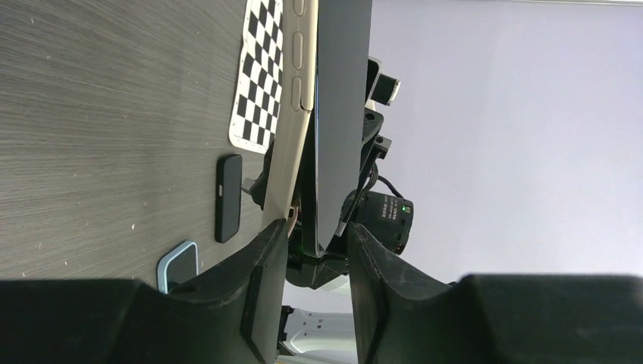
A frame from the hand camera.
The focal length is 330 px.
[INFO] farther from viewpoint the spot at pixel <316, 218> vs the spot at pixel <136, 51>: The spot at pixel <136, 51>
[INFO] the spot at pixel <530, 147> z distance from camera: 79.3 cm
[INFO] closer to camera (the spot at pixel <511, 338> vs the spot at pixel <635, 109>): The spot at pixel <511, 338>
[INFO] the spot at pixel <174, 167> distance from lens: 42.3 cm
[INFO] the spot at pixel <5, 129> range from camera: 22.7 cm
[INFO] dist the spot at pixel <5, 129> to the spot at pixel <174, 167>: 19.9 cm
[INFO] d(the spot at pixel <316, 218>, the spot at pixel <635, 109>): 96.2 cm
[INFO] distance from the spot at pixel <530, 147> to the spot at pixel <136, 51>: 83.8 cm
